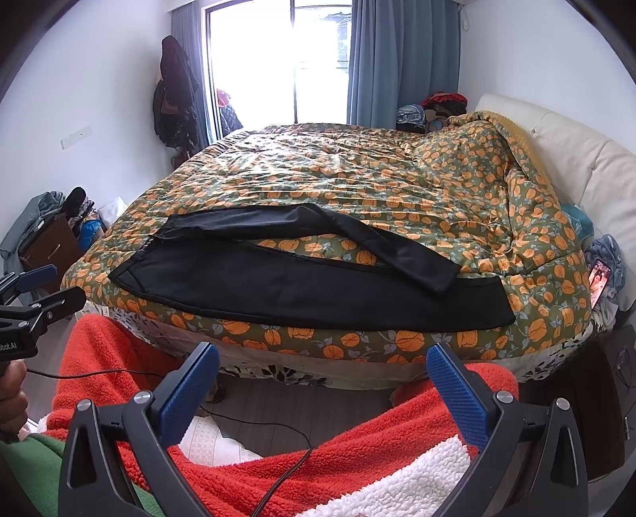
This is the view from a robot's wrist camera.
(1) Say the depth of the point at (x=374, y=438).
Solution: Roughly 21.6 cm.
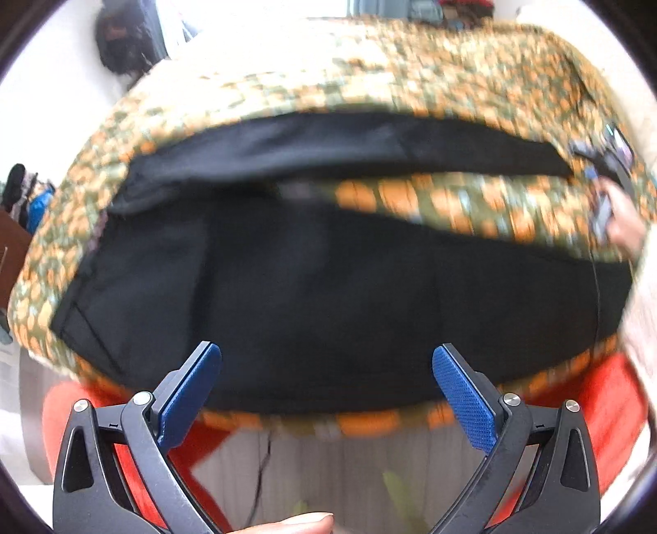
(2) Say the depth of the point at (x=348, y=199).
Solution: Roughly 25.9 cm.
